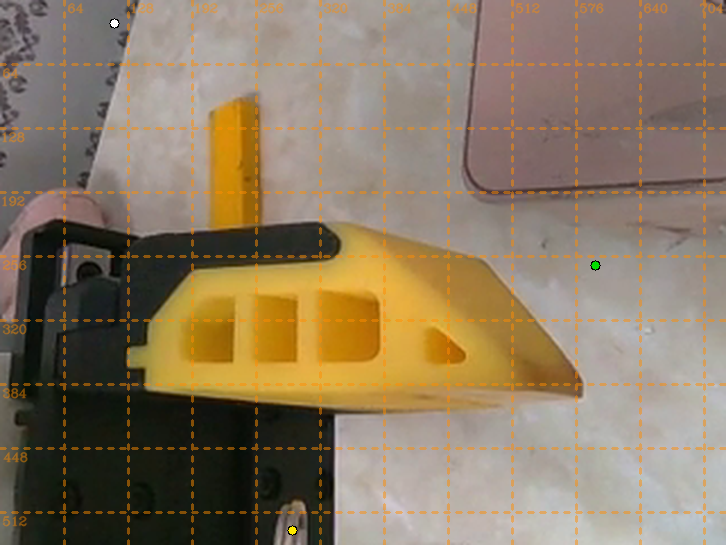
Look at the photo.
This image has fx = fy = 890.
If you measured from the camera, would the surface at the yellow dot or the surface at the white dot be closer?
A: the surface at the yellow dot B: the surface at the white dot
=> A
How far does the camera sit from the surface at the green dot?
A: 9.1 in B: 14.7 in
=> B
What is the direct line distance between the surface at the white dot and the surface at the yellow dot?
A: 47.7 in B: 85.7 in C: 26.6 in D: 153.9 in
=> C
